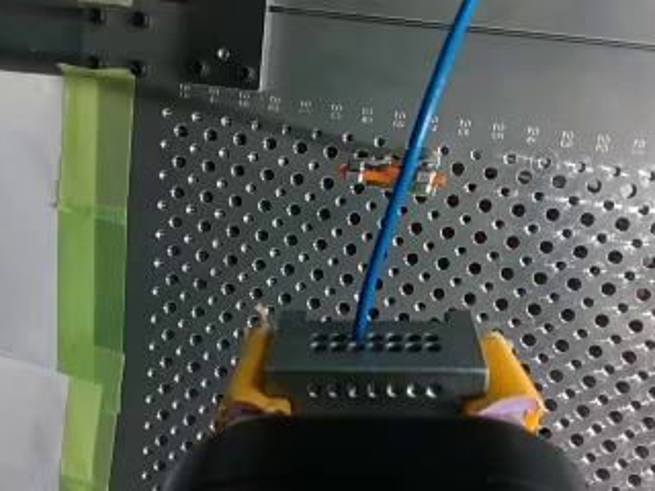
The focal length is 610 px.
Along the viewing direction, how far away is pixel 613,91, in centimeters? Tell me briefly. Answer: The z-distance from the camera to pixel 613,91 is 34.7 centimeters.
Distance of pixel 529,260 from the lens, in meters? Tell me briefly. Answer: Pixel 529,260 is at a depth of 0.377 meters.
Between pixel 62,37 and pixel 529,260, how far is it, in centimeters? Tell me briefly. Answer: distance from pixel 529,260 to pixel 62,37 is roughly 33.5 centimeters
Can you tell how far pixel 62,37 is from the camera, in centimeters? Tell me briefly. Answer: In camera coordinates, pixel 62,37 has a depth of 42.2 centimeters.
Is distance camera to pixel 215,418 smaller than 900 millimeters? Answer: yes
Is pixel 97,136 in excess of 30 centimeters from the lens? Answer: yes
